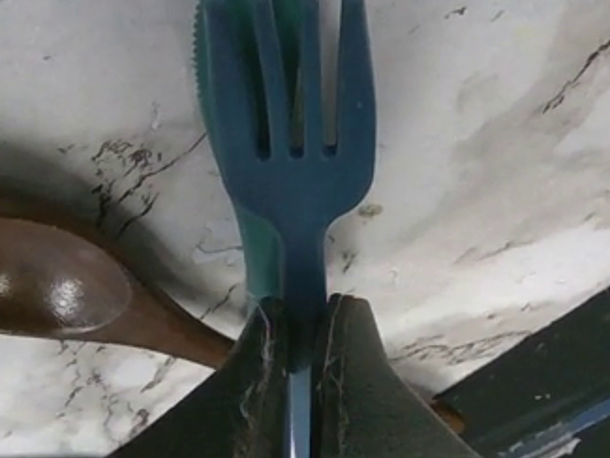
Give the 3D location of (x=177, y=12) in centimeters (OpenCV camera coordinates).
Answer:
(-1.6, -2.7, 10.3)

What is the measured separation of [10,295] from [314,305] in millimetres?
47

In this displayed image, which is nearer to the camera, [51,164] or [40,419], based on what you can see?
[51,164]

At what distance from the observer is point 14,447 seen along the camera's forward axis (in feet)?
0.679

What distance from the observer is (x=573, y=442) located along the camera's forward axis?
258mm

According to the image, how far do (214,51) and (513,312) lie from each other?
109 mm

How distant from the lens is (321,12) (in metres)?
0.106

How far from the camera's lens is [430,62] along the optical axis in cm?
11.6

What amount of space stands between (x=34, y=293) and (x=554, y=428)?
7.07 inches

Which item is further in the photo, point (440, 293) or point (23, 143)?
point (440, 293)

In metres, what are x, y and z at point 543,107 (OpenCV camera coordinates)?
(0.038, -0.019, 0.128)

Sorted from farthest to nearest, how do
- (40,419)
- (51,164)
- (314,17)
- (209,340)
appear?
(40,419), (209,340), (51,164), (314,17)

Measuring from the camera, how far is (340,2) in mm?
103

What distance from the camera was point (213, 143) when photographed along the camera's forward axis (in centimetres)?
11.7

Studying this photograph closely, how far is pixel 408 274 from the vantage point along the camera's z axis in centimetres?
16.5

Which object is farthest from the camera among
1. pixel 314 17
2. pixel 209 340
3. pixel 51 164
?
pixel 209 340

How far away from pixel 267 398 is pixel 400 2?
0.176 feet

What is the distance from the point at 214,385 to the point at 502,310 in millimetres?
99

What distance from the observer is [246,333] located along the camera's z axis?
4.77 inches

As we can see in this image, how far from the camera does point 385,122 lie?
0.126 m

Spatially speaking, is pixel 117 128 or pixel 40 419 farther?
pixel 40 419

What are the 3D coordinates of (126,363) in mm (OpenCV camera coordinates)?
(-38, 29, 179)

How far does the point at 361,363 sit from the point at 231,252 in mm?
47
